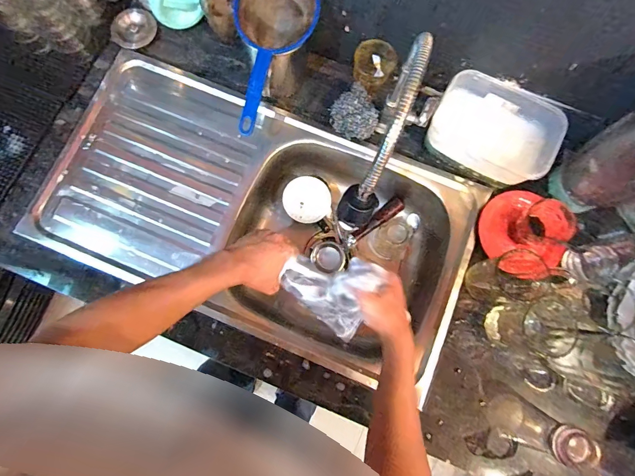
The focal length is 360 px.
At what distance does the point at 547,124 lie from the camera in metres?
0.637

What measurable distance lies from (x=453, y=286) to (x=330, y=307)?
23.3cm

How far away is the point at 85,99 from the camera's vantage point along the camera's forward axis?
2.222 ft

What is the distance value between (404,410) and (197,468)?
0.393 m

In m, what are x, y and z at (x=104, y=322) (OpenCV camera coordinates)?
(-0.234, 0.093, 0.381)

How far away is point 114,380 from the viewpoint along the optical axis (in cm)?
53.6

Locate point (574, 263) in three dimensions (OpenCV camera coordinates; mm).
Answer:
(433, 43, 638)

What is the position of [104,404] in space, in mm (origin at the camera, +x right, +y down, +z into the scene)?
(-325, 254, 529)

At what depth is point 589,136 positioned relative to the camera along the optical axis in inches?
23.65

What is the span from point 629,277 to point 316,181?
0.543 metres

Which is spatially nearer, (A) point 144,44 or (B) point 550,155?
(B) point 550,155

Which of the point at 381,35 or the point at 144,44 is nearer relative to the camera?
the point at 381,35

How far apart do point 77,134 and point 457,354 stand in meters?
0.780

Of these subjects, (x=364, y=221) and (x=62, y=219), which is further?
(x=62, y=219)

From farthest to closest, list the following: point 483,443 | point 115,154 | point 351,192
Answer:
point 115,154
point 483,443
point 351,192

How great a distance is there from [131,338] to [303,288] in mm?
247

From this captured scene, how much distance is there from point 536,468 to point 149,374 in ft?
2.117

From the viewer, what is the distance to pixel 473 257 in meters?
0.642

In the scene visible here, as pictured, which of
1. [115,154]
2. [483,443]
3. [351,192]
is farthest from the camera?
[115,154]

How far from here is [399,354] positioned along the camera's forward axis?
46.7cm

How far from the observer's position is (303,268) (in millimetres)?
557

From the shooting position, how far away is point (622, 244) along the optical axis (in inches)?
24.71

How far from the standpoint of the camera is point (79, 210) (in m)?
0.614
